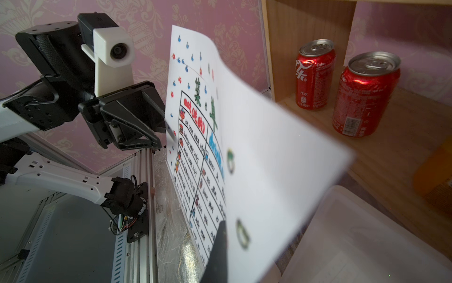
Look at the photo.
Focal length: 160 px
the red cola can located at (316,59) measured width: 0.064 m.
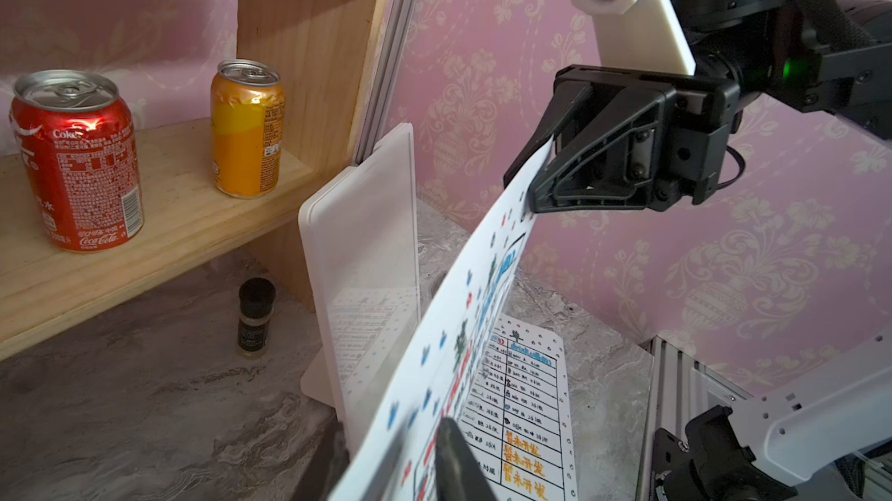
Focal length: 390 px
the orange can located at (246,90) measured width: 0.061 m.
